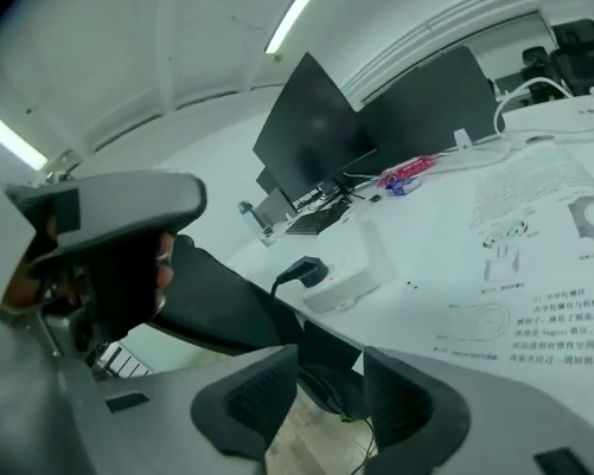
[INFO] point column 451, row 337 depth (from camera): 7.7 centimeters
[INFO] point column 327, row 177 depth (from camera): 68.5 centimeters
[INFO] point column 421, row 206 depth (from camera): 25.1 centimeters
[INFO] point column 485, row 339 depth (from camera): 5.8 centimeters
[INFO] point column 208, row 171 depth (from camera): 262.9 centimeters
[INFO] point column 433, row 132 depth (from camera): 39.1 centimeters
